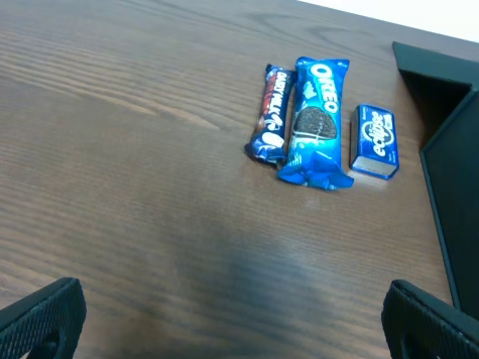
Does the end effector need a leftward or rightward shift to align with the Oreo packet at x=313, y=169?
right
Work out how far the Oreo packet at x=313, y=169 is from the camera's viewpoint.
260 millimetres
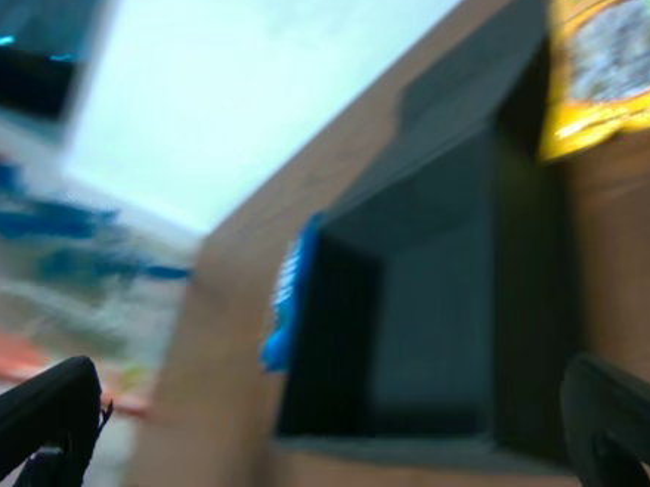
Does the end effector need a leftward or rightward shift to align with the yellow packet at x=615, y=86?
right
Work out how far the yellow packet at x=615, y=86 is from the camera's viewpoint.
286 millimetres
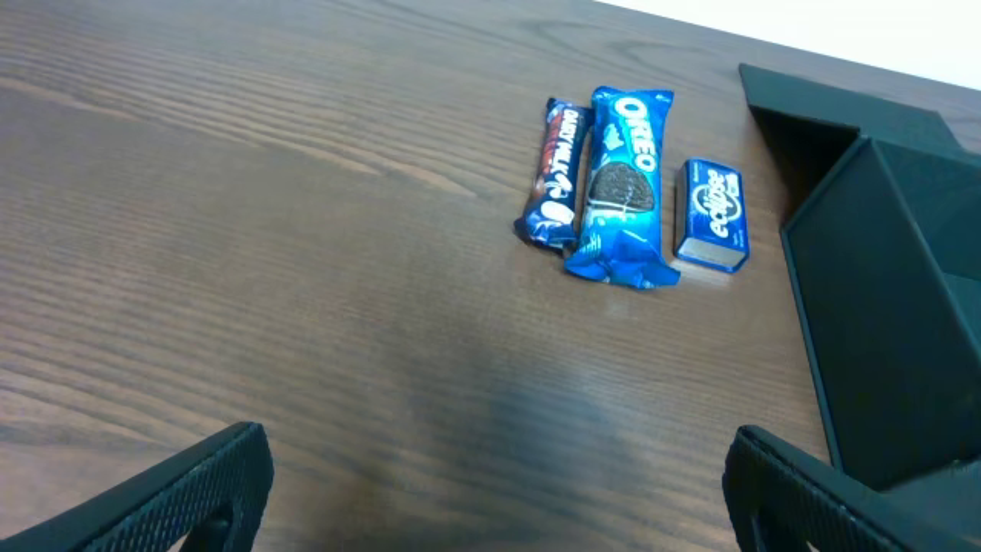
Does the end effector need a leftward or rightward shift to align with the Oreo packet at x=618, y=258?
right
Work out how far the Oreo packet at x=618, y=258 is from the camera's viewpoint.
260 millimetres
